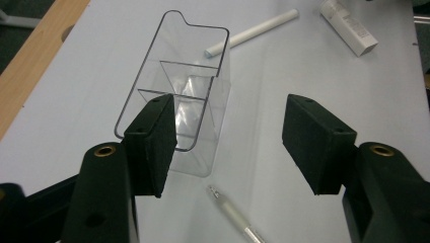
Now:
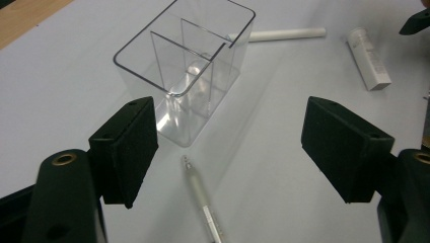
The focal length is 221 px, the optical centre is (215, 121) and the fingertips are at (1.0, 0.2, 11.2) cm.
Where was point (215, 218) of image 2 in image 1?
[260, 237]
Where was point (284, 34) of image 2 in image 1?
[258, 30]
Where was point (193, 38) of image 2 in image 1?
[177, 72]
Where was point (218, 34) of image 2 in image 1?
[202, 65]
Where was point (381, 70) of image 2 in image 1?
[364, 33]
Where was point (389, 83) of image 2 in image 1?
[376, 43]
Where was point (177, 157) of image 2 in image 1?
[203, 188]
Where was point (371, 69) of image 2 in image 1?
[354, 35]
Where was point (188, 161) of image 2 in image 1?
[214, 190]
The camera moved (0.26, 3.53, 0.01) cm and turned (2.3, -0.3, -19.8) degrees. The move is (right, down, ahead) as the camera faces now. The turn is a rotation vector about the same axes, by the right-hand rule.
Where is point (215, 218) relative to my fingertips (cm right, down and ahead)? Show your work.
Same point in image 1: (260, 237)
Lens distortion: small
With the camera's turn undone = (260, 237) rotated by (-2.3, 0.3, 19.8) degrees = (218, 257)
Disparity in y = 257 - 218 = 39 px
Pixels from centre = 257 - 121 = 136 px
Depth = (focal length * move down - pixels from centre * move ahead) / disparity = (221 * 3.53 - 136 * 0.01) / 39 = (780.13 - 1.36) / 39 = 778.77 / 39 = 20.0 cm
Right of the camera ~ 0.1 cm
Down from the camera ~ 8.9 cm
From the fingertips = (right, down, depth) - fingertips = (0.1, 8.9, 20.0) - (1.0, 0.2, 11.2) = (-0.9, 8.7, 8.8) cm
Would closing now pinch that exact spot? no
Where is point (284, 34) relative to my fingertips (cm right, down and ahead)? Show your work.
Same point in image 1: (258, 30)
Lens distortion: small
With the camera's turn undone = (258, 30) rotated by (-2.3, 0.3, 19.8) degrees = (285, 60)
Disparity in y = 60 - 34 = 26 px
Pixels from centre = 60 - 121 = -61 px
Depth = (focal length * move down - pixels from centre * move ahead) / disparity = (221 * 3.53 - (-61) * 0.01) / 26 = (780.13 - (-0.61)) / 26 = 780.74 / 26 = 30.0 cm
Right of the camera ~ 9.5 cm
Down from the camera ~ -11.9 cm
From the fingertips = (right, down, depth) - fingertips = (9.5, -11.9, 30.0) - (1.0, 0.2, 11.2) = (8.5, -12.1, 18.8) cm
Would closing now pinch that exact spot? no
